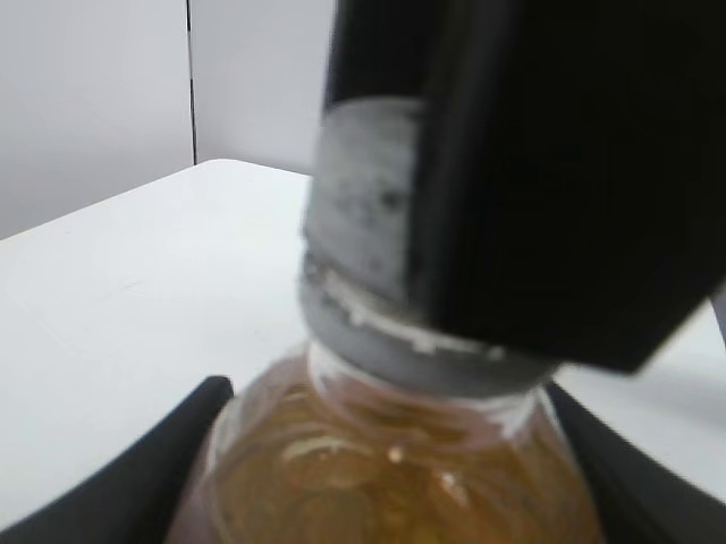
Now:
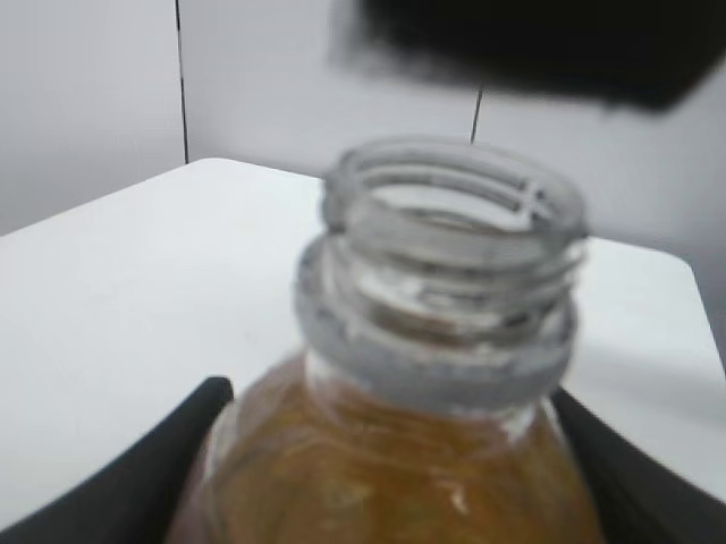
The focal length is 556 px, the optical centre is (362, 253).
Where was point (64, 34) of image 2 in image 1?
[74, 34]
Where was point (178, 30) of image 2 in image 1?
[189, 31]
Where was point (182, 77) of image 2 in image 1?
[191, 78]
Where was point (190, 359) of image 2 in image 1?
[193, 358]
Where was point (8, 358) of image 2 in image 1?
[13, 354]
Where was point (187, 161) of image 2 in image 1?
[195, 162]
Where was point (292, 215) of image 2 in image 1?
[297, 216]
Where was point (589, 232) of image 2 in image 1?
hidden
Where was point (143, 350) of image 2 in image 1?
[147, 348]
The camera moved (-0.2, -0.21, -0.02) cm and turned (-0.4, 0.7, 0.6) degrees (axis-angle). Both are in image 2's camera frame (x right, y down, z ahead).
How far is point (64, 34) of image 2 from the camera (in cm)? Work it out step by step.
In image 1: (74, 34)
Lens distortion: small
Without the rotation = (74, 34) rotated by (0.4, -0.7, -0.6) degrees = (62, 31)
Disparity in y = 31 − 34 = -3 px, too small to triangulate
Depth by eye ≈ 53.8 cm
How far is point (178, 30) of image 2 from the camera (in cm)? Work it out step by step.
In image 1: (189, 31)
Lens distortion: small
Without the rotation = (189, 31) rotated by (0.4, -0.7, -0.6) degrees = (179, 27)
Disparity in y = 27 − 30 = -3 px, too small to triangulate
Depth by eye ≈ 65.9 cm
